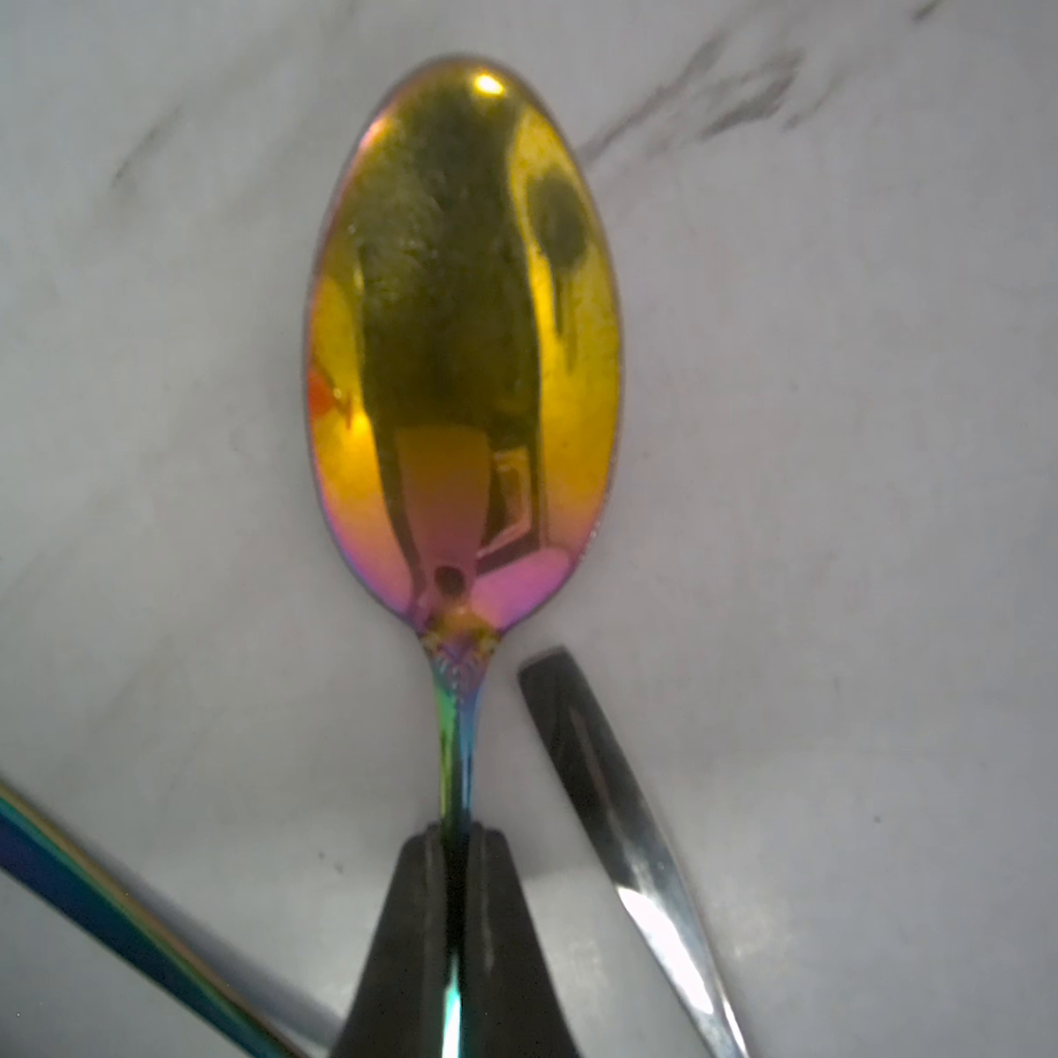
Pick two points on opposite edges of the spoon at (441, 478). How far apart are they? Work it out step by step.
Real size: about 3.9 cm
Opposite edges: (316, 478), (608, 478)
Size in pixels = 608 - 316 = 292 px
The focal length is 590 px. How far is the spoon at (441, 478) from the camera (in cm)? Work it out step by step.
Depth = focal length * real size / size in pixels = 590 * 3.9 / 292 = 7.9 cm
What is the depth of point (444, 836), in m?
0.094
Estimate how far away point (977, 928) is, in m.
0.096
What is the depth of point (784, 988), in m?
0.098
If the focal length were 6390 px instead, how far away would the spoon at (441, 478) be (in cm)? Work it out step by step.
Depth = focal length * real size / size in pixels = 6390 * 3.9 / 292 = 85.3 cm
